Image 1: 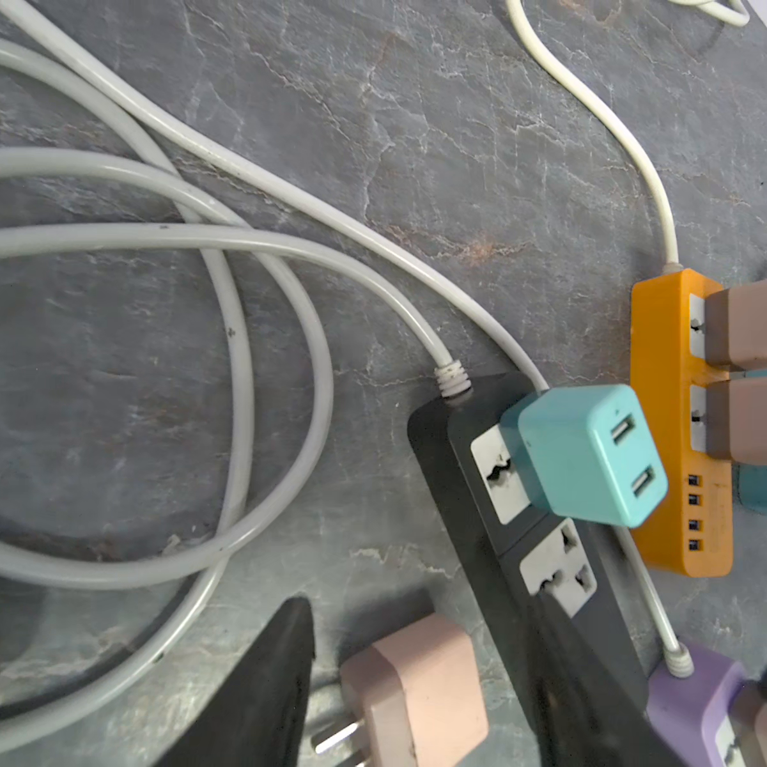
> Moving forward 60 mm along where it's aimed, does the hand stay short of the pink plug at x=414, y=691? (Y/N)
N.
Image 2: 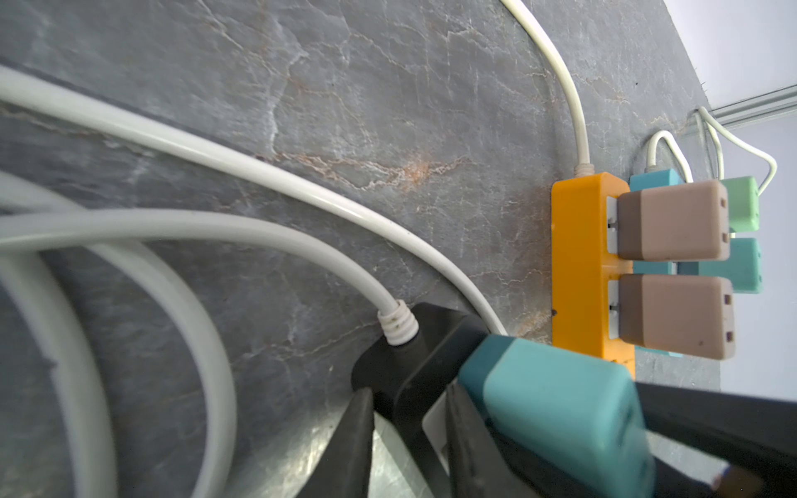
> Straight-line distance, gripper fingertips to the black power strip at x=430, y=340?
Close to 23 mm.
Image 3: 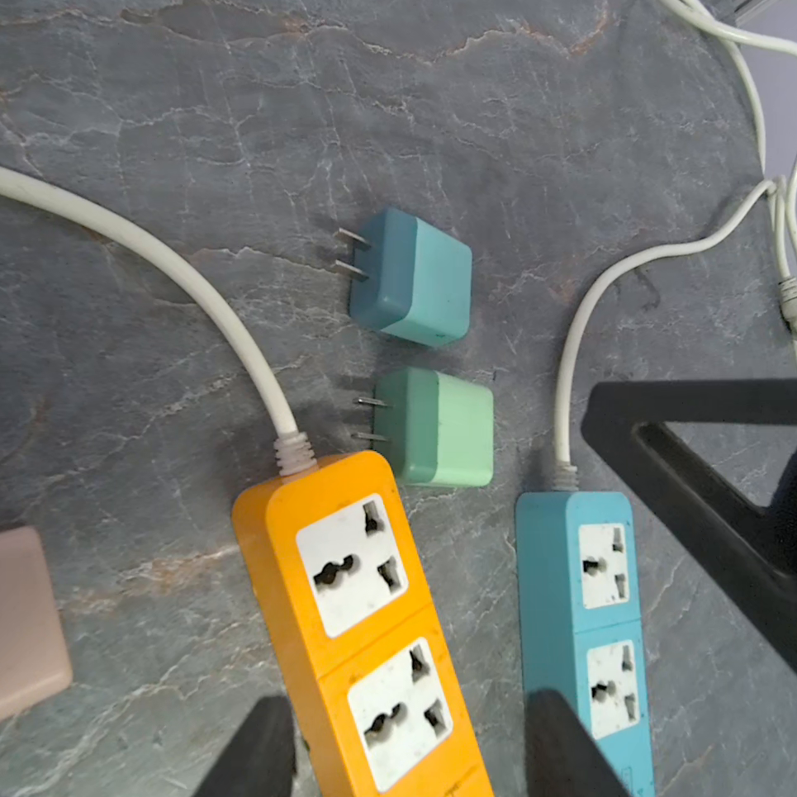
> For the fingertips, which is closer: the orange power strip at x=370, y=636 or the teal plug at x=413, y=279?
Looks like the orange power strip.
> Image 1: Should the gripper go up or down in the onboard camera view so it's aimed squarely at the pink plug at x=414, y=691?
That's a move down.
